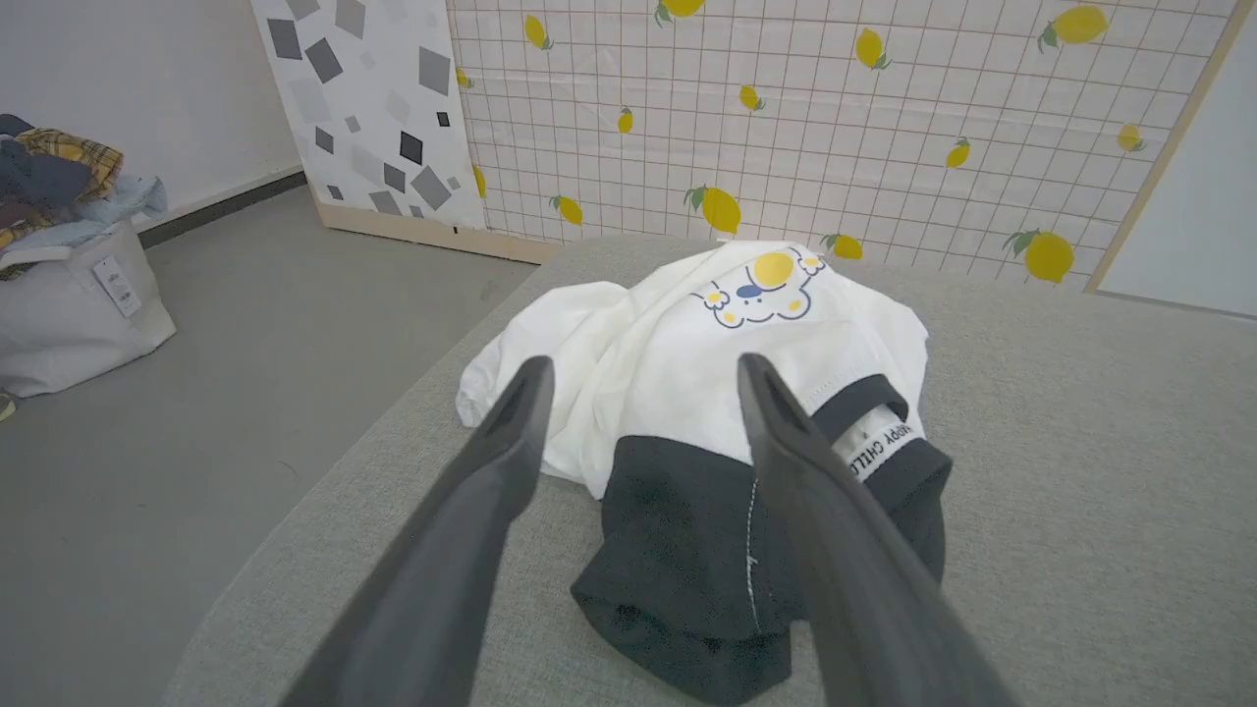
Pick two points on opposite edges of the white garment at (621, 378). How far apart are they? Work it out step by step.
Actual span ≈ 28.8 cm
Edge pixels: (459, 412), (917, 319)
Span in pixels = sqrt((917 - 459)^2 + (412 - 319)^2) = 467 px
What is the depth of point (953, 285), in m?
0.428
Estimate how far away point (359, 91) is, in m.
1.118
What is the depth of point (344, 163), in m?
1.261
